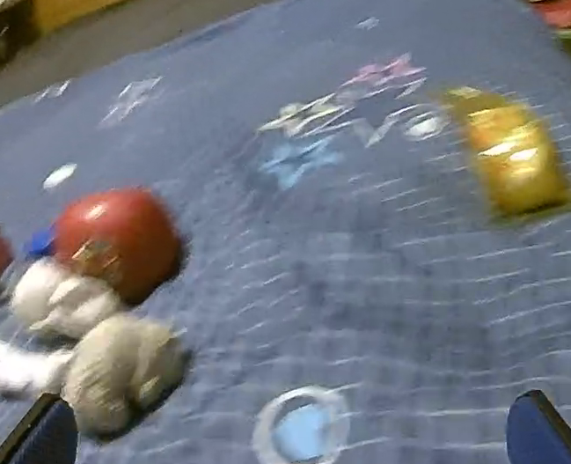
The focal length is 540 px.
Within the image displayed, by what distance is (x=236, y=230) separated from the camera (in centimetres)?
33.9

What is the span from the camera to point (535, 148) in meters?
0.254

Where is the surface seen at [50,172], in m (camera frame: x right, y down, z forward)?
(-0.275, -0.071, 0.588)

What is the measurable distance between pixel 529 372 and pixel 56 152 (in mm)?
621

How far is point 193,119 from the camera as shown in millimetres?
558

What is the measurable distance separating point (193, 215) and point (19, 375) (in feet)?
0.530

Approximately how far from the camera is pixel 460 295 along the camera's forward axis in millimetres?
233

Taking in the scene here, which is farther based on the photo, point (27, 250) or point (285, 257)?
point (27, 250)

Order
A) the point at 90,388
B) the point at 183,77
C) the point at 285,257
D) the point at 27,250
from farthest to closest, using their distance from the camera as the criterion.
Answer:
the point at 183,77
the point at 27,250
the point at 285,257
the point at 90,388

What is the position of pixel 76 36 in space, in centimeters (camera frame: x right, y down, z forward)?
(-66.3, -62.0, 154.2)

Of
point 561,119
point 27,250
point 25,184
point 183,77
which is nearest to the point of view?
point 561,119

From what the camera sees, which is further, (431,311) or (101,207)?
(101,207)

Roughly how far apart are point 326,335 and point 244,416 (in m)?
0.050

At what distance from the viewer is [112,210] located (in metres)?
0.311

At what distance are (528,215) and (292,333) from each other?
0.442 feet

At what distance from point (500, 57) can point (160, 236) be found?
13.55 inches

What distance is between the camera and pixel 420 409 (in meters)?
0.183

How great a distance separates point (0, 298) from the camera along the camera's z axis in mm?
372

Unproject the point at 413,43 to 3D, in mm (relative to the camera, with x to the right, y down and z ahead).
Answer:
(138, -203, 545)

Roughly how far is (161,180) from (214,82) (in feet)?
0.794

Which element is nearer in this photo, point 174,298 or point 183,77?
point 174,298

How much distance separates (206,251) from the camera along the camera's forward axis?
0.333 meters

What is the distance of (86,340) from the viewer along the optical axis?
23.8 centimetres
